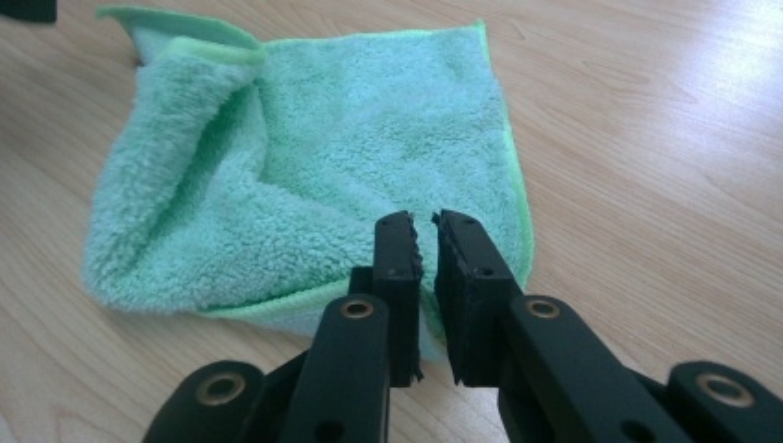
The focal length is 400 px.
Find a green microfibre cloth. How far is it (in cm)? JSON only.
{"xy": [292, 137], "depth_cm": 19.8}
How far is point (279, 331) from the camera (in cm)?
14.5
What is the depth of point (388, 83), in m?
0.216
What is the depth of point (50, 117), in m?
0.219
